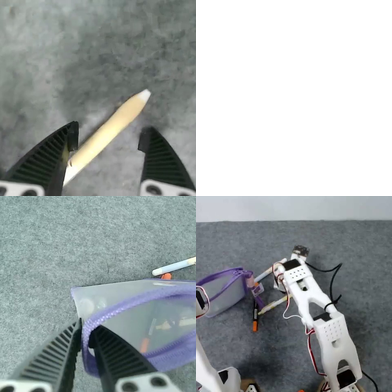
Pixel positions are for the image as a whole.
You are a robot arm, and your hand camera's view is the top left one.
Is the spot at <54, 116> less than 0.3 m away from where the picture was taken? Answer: Yes
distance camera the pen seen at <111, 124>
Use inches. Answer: 4.6 in
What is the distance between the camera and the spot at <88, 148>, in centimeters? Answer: 12.1 cm
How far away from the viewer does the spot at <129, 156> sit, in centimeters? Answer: 13.1 cm
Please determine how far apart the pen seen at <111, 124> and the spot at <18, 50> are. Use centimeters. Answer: 7.5 cm
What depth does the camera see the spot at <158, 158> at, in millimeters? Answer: 95 mm
